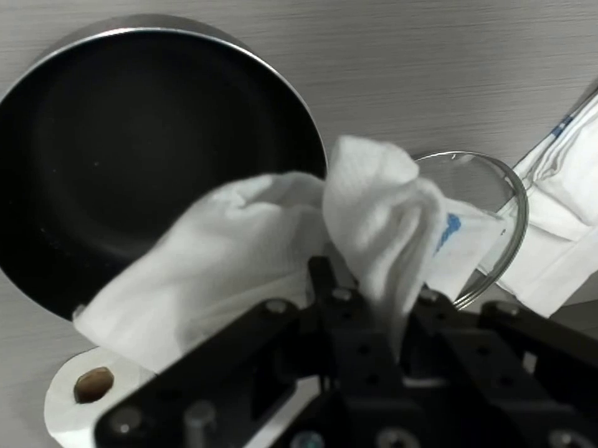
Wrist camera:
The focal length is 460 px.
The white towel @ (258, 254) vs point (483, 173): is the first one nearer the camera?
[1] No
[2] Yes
2

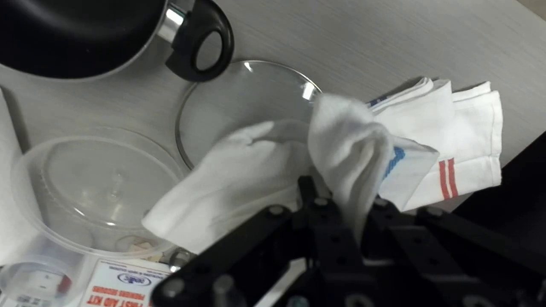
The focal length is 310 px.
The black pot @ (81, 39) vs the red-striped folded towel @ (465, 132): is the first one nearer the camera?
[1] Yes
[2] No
1

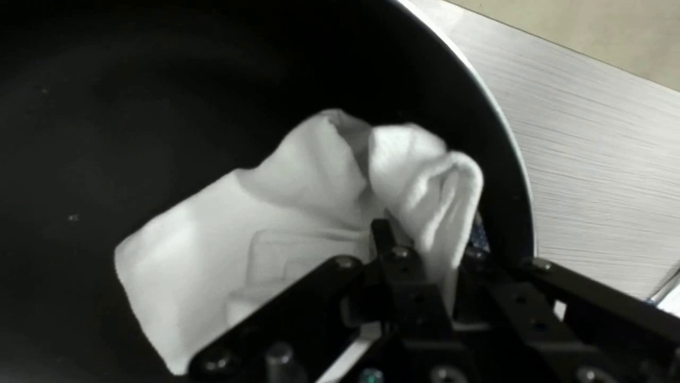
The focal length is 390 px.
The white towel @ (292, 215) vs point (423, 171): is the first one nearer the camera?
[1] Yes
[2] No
2

